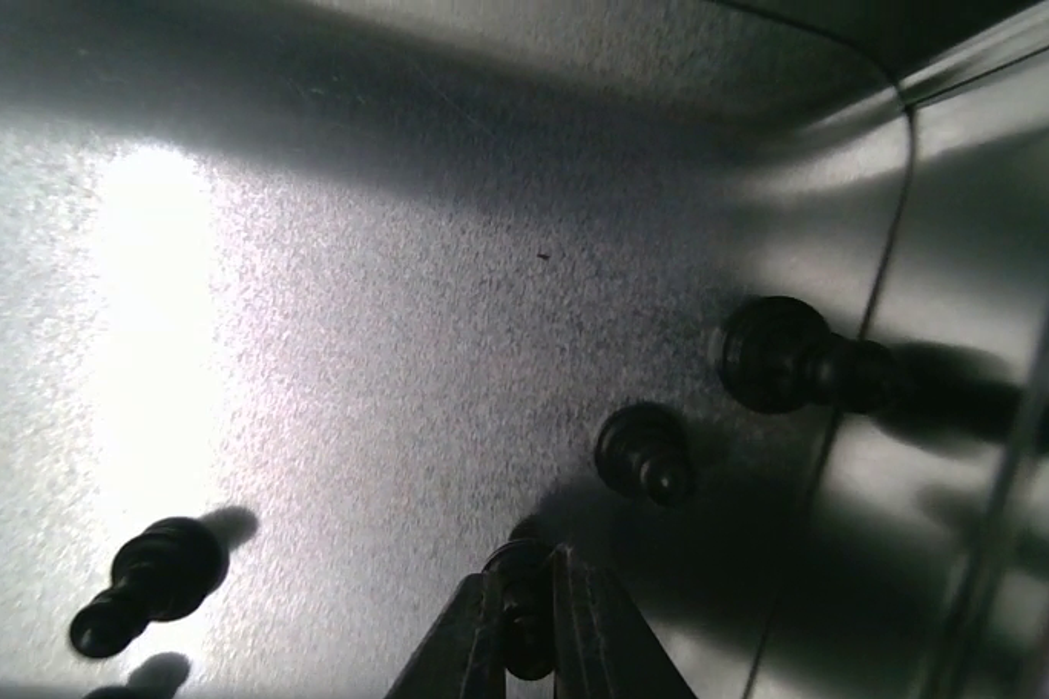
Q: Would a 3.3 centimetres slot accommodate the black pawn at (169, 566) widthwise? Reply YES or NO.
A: YES
